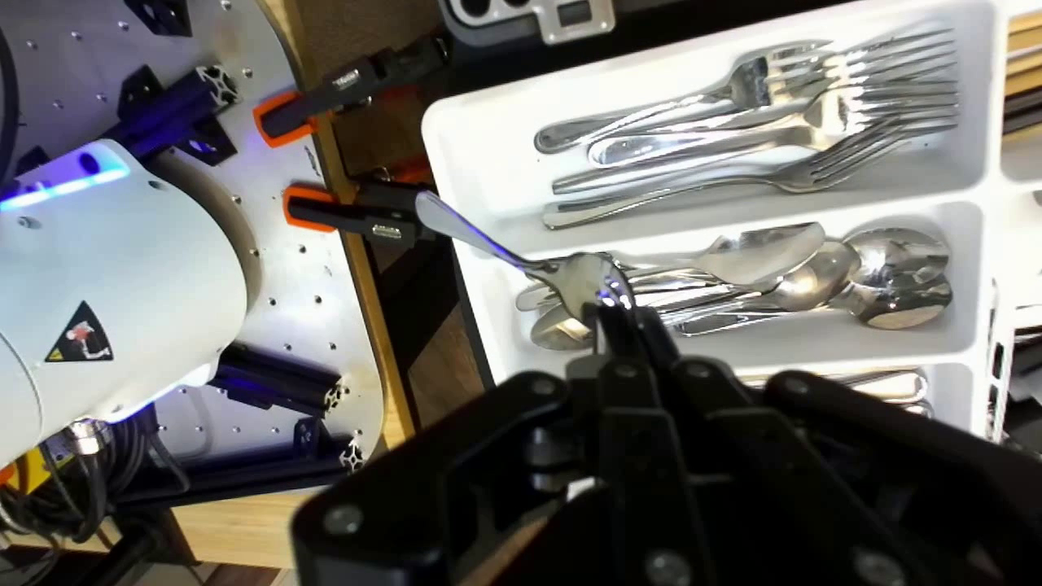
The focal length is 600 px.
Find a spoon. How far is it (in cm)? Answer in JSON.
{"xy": [902, 255], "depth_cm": 33.5}
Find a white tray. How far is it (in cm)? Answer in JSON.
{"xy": [931, 188], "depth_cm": 29.8}
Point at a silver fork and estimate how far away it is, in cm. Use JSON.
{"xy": [851, 107], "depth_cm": 31.2}
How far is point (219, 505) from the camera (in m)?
0.583
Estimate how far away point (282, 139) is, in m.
0.385
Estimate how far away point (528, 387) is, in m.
0.119
